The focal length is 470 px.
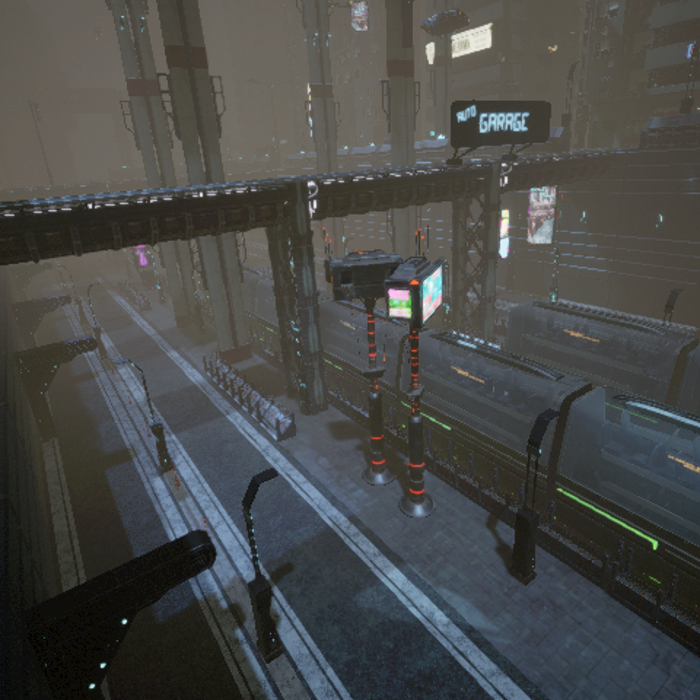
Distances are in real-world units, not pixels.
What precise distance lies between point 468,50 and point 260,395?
167 feet

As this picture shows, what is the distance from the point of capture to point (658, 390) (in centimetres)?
2148

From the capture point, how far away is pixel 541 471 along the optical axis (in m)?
17.1

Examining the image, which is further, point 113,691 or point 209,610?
point 209,610

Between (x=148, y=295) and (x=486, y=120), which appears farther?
(x=148, y=295)

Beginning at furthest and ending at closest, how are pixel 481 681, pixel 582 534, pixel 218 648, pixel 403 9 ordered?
pixel 403 9
pixel 582 534
pixel 218 648
pixel 481 681

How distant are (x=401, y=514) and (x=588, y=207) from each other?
31.0 metres

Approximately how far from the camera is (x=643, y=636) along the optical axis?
13111 millimetres

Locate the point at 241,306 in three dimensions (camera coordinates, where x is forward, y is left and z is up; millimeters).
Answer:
(31552, 7373, 2967)

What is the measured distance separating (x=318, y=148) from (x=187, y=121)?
18620 millimetres

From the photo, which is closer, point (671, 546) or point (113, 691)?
point (113, 691)

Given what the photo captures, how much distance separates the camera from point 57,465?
73.8ft

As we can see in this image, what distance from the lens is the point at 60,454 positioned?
23.4 metres

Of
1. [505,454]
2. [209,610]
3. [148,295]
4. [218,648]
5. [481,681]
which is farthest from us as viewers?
[148,295]

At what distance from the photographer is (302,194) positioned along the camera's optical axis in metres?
21.2

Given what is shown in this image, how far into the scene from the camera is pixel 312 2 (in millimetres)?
38665

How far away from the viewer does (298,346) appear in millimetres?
24091

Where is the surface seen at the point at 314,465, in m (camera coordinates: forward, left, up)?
(21.18, 1.61, -5.18)

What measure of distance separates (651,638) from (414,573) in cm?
661

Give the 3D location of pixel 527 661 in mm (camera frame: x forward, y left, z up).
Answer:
(12707, -4712, -8258)

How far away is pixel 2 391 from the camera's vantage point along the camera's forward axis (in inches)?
650

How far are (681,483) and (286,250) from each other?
62.5ft

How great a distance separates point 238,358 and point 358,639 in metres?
21.8
